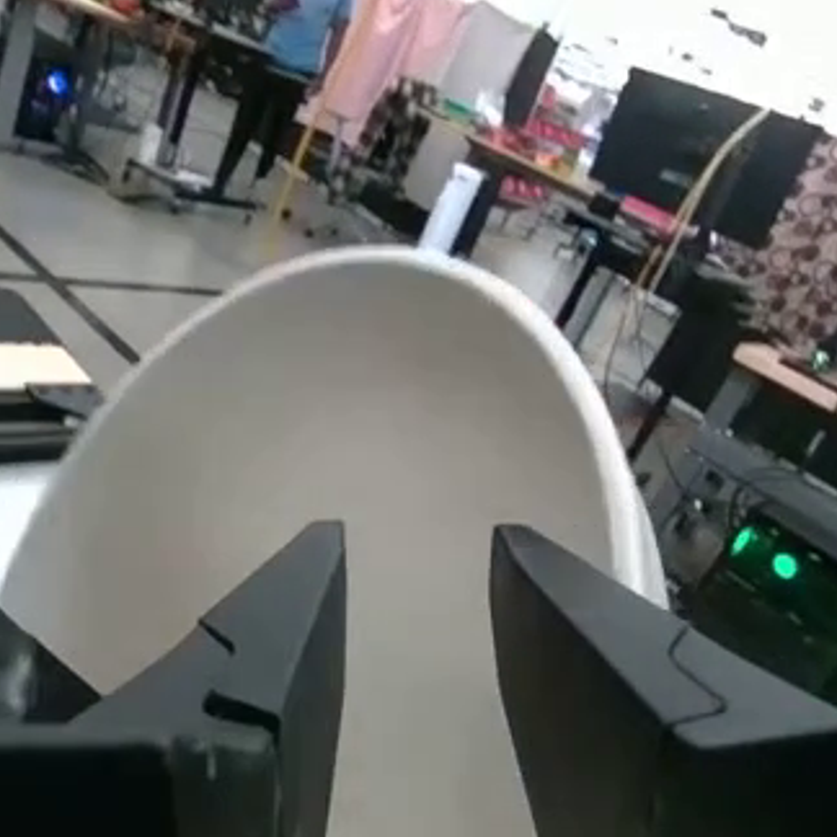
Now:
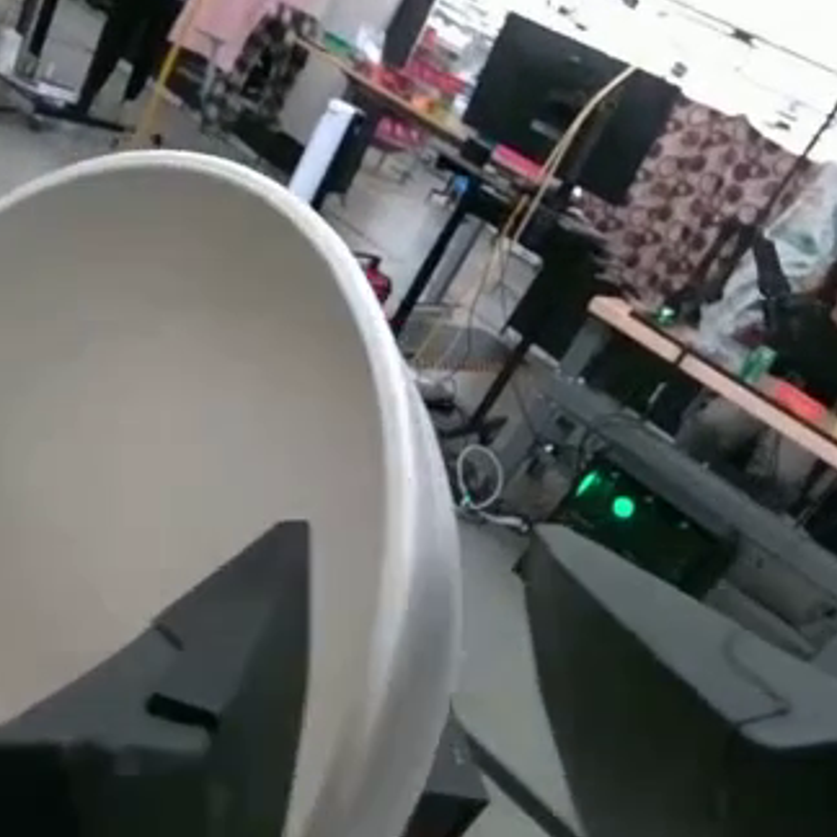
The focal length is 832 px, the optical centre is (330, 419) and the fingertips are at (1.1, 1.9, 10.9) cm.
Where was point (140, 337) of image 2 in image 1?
[348, 415]
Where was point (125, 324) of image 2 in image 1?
[333, 404]
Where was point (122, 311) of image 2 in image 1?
[331, 392]
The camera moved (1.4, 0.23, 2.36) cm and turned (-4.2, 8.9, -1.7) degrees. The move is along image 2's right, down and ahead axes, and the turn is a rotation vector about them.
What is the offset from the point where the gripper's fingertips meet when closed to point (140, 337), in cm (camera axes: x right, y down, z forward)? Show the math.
Match in image 1: (348, 415)
Lens distortion: small
Corrected for the turn = (348, 415) rotated by (4.2, -8.9, 1.7) degrees = (219, 352)
Parallax in x = 219 - 140 = 79 px
Pixels from centre = 219 - 330 = -111 px
Depth = (focal length × move right - pixels from centre × move ahead) / parallax = (832 × 1.4 - (-111) × 2.36) / 79 = (1164.8 - (-261.96)) / 79 = 1426.76 / 79 = 18.1 cm
Right of the camera = (x - centre x) × depth / focal length = (140 - 330) × 18.1 / 832 = -4.1 cm
Down from the camera = (y - centre y) × depth / focal length = (337 - 419) × 18.1 / 832 = -1.8 cm
Offset = (right, down, depth) - fingertips = (-4.1, -1.8, 18.1) - (1.1, 1.9, 10.9) = (-5.2, -3.7, 7.2) cm
If I closed now, would that point be between the fingertips? no
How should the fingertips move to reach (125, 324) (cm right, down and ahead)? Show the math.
Match in image 1: (333, 404)
Lens distortion: small
Corrected for the turn = (333, 404) rotated by (4.2, -8.9, 1.7) degrees = (204, 340)
Parallax in x = 204 - 125 = 79 px
Pixels from centre = 204 - 330 = -126 px
Depth = (focal length × move right - pixels from centre × move ahead) / parallax = (832 × 1.4 - (-126) × 2.36) / 79 = (1164.8 - (-297.36)) / 79 = 1462.16 / 79 = 18.5 cm
Right of the camera = (x - centre x) × depth / focal length = (125 - 330) × 18.5 / 832 = -4.6 cm
Down from the camera = (y - centre y) × depth / focal length = (324 - 419) × 18.5 / 832 = -2.1 cm
Offset = (right, down, depth) - fingertips = (-4.6, -2.1, 18.5) - (1.1, 1.9, 10.9) = (-5.7, -4.0, 7.6) cm
If I closed now, would that point be between the fingertips? no
